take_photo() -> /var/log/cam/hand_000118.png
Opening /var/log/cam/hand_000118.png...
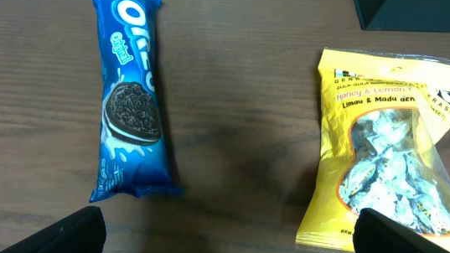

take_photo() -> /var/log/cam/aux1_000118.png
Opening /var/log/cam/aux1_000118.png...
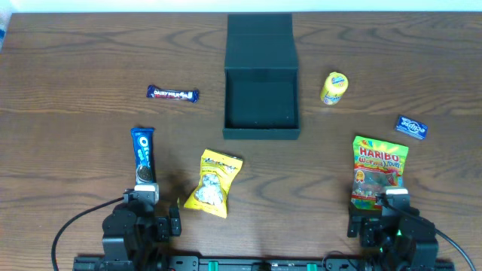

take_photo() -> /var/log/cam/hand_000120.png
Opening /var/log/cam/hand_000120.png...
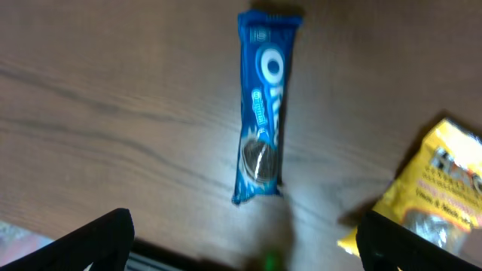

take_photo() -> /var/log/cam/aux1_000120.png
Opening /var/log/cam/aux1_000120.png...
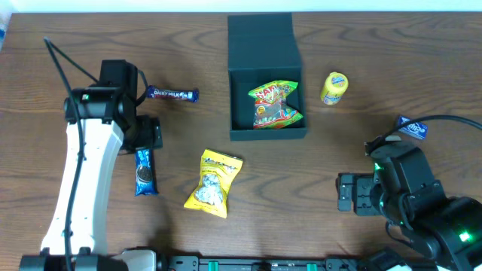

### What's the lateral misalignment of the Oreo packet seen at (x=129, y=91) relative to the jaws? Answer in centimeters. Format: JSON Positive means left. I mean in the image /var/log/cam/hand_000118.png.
{"left_cm": 6.4}

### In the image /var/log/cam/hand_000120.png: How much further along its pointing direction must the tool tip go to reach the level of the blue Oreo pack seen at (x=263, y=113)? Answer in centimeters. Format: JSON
{"answer_cm": 13.5}

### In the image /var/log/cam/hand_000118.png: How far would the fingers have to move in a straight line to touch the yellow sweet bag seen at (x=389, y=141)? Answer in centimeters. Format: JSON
{"answer_cm": 13.5}

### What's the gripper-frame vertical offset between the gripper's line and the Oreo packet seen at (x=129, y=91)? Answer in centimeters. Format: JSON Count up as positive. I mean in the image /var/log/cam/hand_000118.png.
{"up_cm": 1.3}

